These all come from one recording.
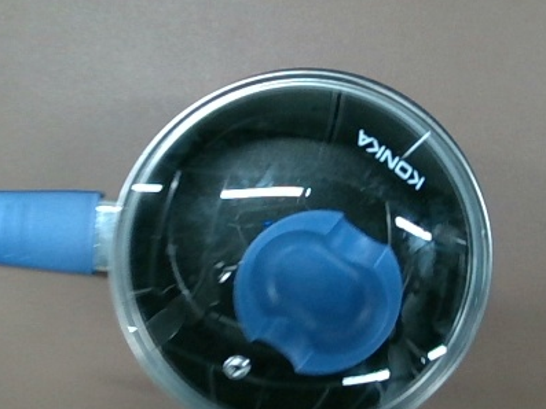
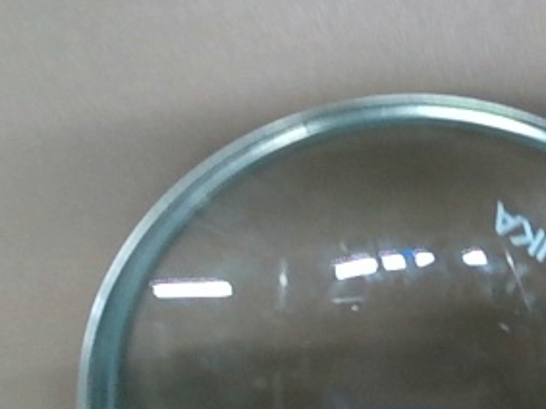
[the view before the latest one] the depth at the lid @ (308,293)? ~0.189 metres
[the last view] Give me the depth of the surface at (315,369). ~0.197 metres
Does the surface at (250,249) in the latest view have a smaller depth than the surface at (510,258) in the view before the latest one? Yep
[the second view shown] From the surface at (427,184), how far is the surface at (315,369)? ~0.056 metres
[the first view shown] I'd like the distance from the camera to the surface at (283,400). ~0.233 metres
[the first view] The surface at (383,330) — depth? ~0.194 metres
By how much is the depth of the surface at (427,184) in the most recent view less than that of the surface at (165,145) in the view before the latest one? 0.050 metres
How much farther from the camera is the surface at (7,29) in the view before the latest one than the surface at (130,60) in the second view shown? 0.120 metres
